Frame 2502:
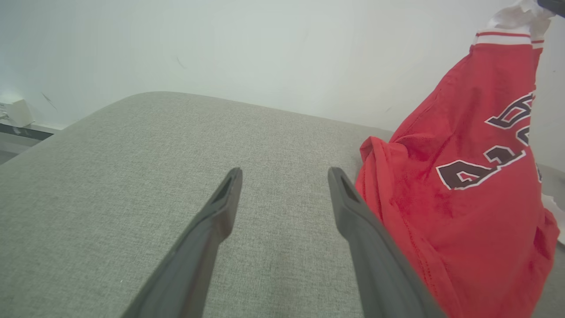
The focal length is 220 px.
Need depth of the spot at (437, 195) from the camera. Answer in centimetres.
24
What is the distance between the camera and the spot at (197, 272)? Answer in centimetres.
6
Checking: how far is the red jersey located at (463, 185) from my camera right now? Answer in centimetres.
23
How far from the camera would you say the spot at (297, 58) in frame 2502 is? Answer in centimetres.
52
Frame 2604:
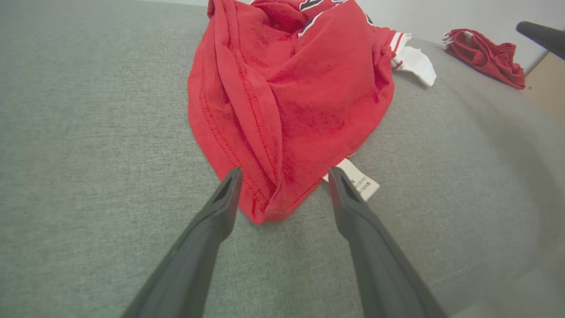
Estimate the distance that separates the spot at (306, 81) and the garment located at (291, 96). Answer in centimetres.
2
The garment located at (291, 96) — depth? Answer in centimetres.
16
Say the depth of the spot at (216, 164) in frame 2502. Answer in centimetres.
25
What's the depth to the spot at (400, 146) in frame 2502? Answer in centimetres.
28
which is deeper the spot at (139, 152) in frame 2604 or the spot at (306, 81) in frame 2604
spot at (306, 81) in frame 2604
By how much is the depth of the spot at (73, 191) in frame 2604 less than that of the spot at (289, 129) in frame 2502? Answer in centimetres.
23
